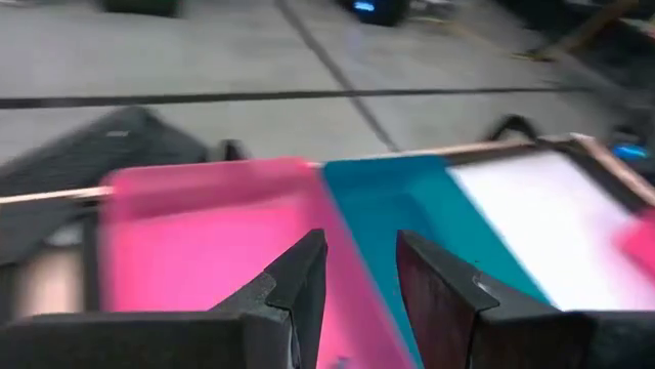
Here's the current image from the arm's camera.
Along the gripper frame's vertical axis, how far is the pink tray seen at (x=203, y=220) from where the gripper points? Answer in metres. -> down by 0.091 m
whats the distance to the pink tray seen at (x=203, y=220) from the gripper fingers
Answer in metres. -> ~0.270 m
